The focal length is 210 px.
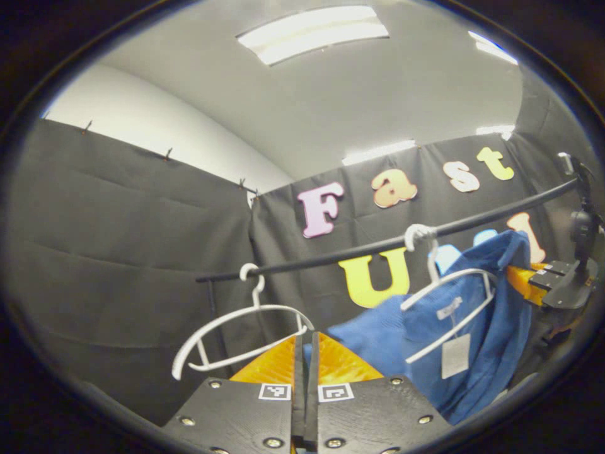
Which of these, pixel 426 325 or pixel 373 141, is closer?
pixel 426 325

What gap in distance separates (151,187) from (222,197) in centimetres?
53.3

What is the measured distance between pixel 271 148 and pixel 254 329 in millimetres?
2585

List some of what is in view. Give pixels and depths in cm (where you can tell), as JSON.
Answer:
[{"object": "blue jacket", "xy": [465, 353]}, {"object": "black rail", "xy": [389, 243], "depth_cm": 29.3}, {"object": "empty white hanger", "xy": [241, 334]}, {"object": "white ceiling", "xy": [364, 94], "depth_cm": 169.3}]

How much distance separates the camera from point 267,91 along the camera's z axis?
1.71 meters

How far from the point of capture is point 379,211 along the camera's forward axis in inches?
41.97

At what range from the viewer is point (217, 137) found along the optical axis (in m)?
1.89

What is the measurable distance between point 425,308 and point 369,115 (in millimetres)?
2508

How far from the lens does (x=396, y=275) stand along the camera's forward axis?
854 mm

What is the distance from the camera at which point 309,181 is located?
139.4 cm

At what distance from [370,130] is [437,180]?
67.87 inches

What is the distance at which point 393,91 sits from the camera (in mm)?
1551

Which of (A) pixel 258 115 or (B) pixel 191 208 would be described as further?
(A) pixel 258 115

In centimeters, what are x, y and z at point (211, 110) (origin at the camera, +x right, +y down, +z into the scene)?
(-109.3, -160.7, 186.4)

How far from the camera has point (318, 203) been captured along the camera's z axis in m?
1.27

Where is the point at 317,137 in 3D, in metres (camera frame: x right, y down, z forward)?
(0.209, -1.377, 2.472)

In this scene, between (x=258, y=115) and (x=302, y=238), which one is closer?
(x=302, y=238)

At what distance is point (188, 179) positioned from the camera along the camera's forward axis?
3.688 ft
